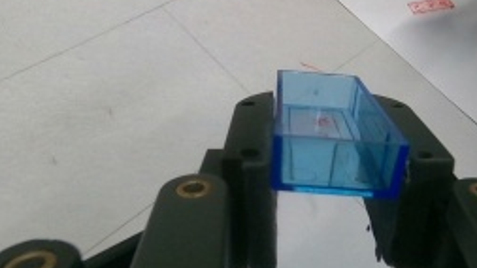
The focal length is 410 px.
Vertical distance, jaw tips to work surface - 0.084 metres
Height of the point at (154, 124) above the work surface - 0.000 metres
